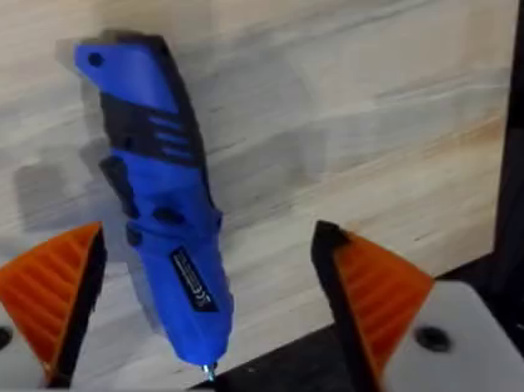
Input: The screwdriver: how long?
Output: ~22.0 cm
Input: Jaw opening for the screwdriver?
Output: ~4.6 cm
